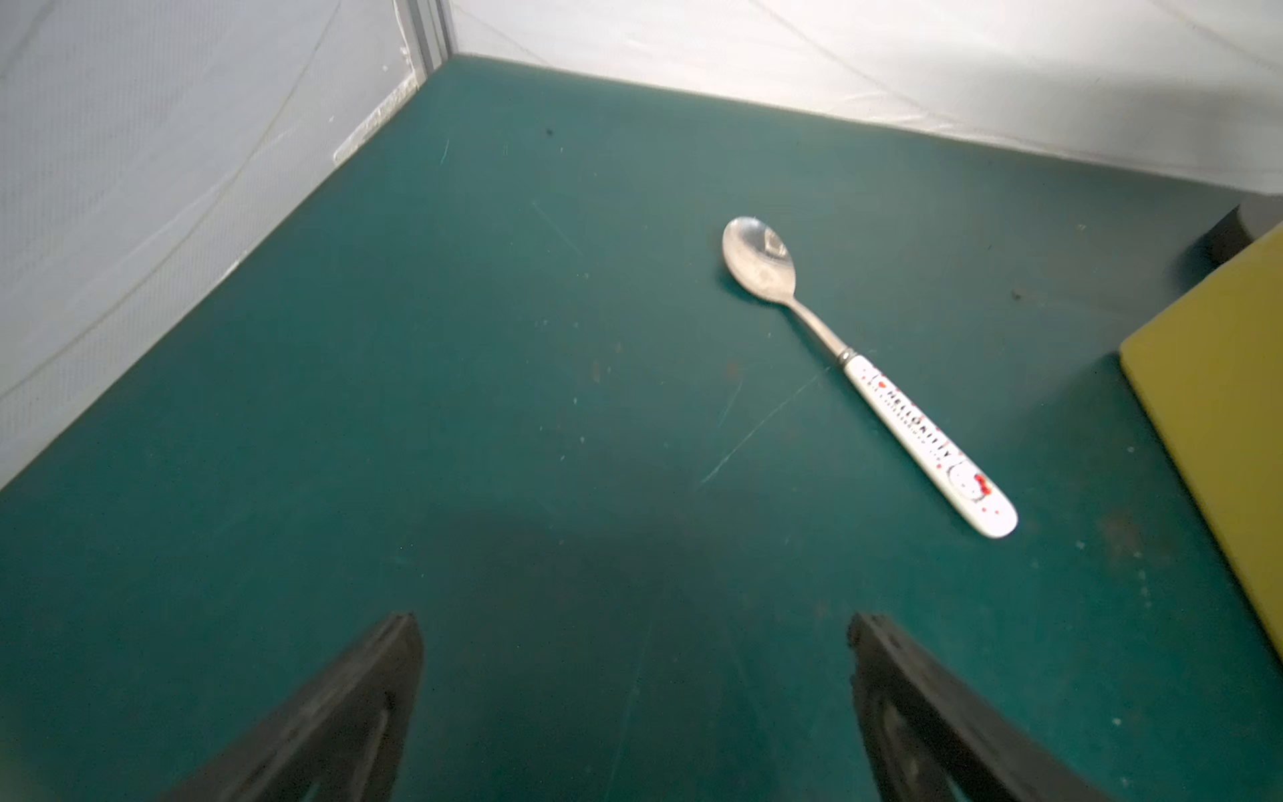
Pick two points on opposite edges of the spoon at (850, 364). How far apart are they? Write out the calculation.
True span ≈ 17.4 cm
Opposite edges: (728, 224), (1000, 536)
Span in pixels = √((1000 − 728)² + (536 − 224)²) = 414 px
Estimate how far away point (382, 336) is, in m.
0.205
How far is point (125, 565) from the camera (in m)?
0.146
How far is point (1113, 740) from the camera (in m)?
0.133
